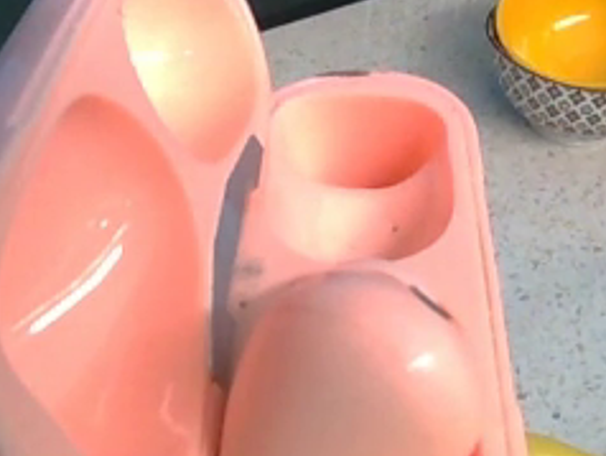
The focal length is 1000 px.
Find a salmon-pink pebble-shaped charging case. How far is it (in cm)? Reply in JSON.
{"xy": [77, 266], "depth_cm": 5.8}
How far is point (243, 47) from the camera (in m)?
0.09
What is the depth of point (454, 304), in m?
0.07
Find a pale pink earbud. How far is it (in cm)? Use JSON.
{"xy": [355, 406], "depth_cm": 5.4}
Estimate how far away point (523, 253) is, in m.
0.52
